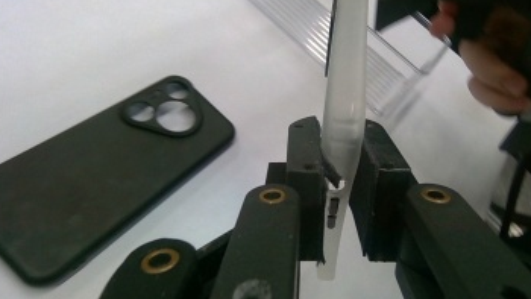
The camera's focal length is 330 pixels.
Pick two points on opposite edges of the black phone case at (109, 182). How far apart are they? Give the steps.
Physical size ≈ 7.6 cm
Edge pixels: (67, 131), (138, 218)
Size in pixels = √((138 - 67)² + (218 - 131)²) = 112 px
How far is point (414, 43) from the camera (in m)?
0.476
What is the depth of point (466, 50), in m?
0.229
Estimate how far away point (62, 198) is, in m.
0.199
